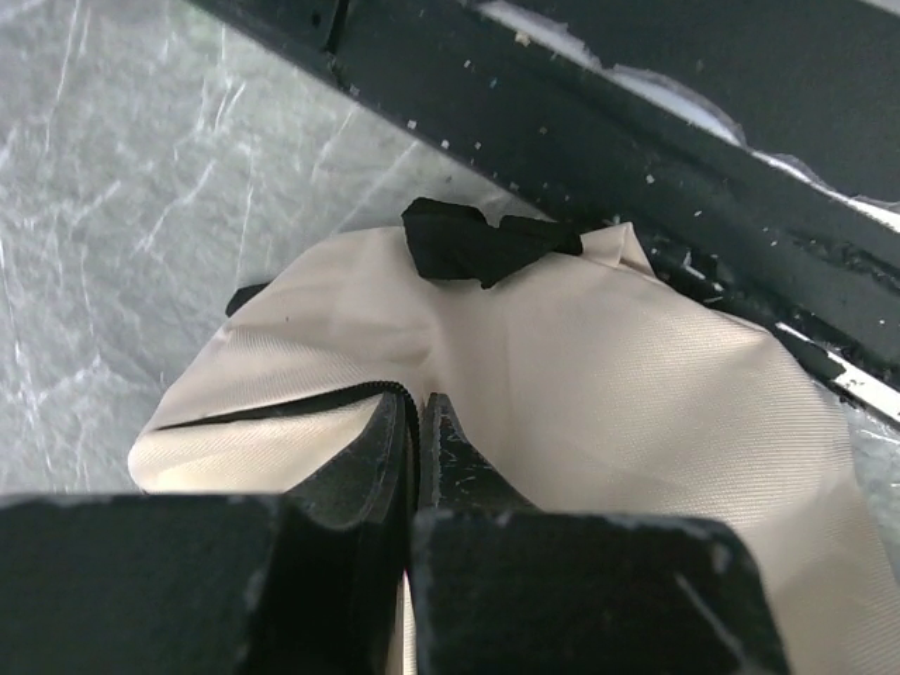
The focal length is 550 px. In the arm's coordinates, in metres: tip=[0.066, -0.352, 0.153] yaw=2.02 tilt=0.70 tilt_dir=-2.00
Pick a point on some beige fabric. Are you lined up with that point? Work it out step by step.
Beige fabric: at (611, 394)
Where the gripper would land if lowered straight down: (557, 304)
Offset right in the image ≈ 0.029 m
Offset up in the image ≈ -0.032 m
Image right, in the arm's axes = (cos(yaw), sin(yaw)) = (cos(2.02), sin(2.02)) = (-0.434, 0.901)
Image up, in the arm's axes = (-sin(yaw), cos(yaw)) = (-0.901, -0.434)
Move = offset right × image right + offset up × image up = 0.029 × (-0.434, 0.901) + (-0.032) × (-0.901, -0.434) = (0.016, 0.040) m
Target = tip + move = (0.066, -0.352) + (0.016, 0.040) = (0.082, -0.312) m
Length of the move = √(0.016² + 0.040²) = 0.043 m
Lined up (within 0.02 m)? 0.043 ≥ 0.02, so no
